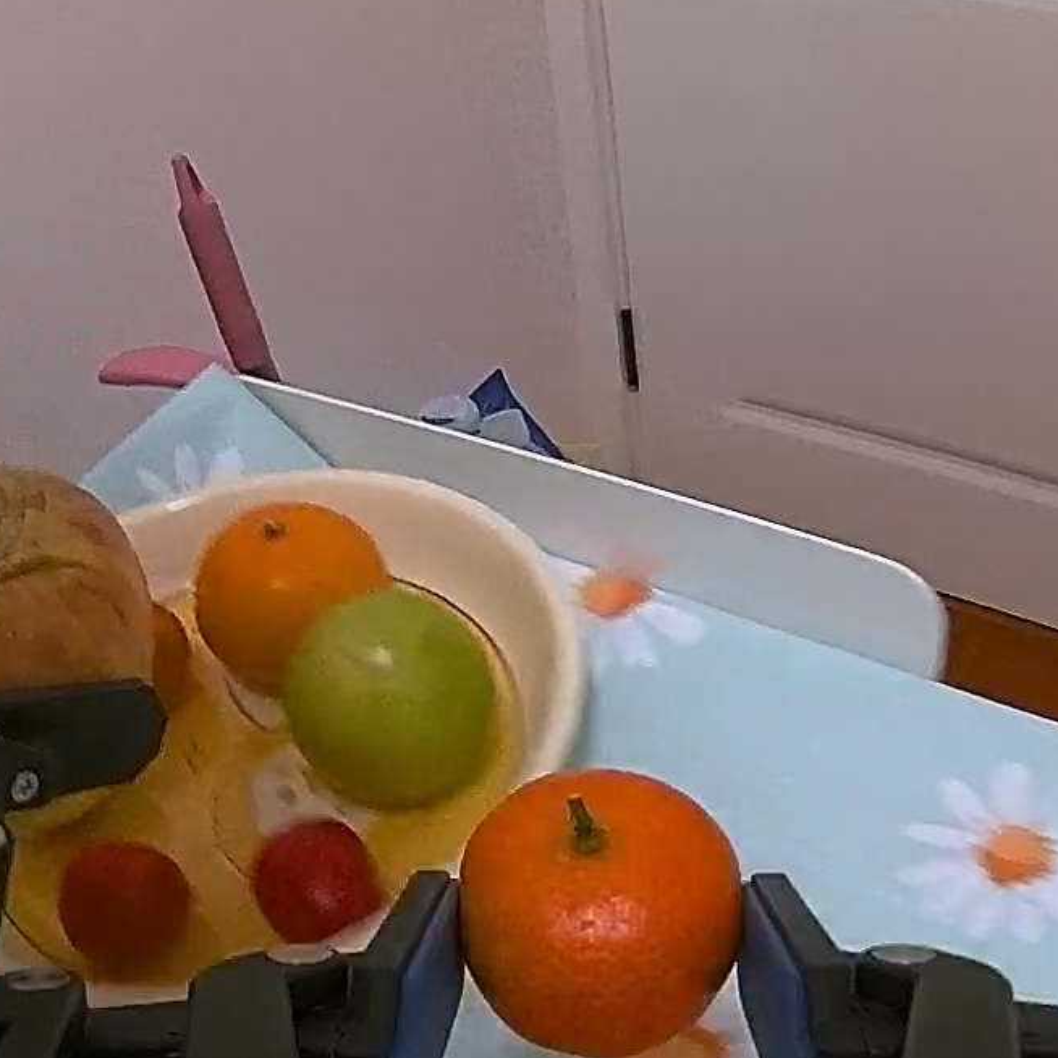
Taking max over x of the image's centre point and the small round orange tangerine at (282, 565), which would be picked, the centre or the object?
Answer: The centre
From the camera's view, a person staring at the green apple at (390, 681) hears 'look at the big orange at (596, 887)'. Which way do they turn, left or right?
Answer: Right
If this photo were printed on thin paper and viewed through the back against a light, would the big orange at (596, 887) appear to the left or right of the green apple at (390, 681)?
Answer: Left
Counting pixel rows from the top of the image, which of the big orange at (596, 887) or the green apple at (390, 681) has the higher row index?
Answer: The big orange
Which border of the image, right or left, is farther from the small round orange tangerine at (282, 565)?
Answer: Right
If the two were slid sideways, each keeping its distance from the camera, until they overlapped in the picture, which of the green apple at (390, 681) or the big orange at (596, 887) would be on top?
Answer: The big orange
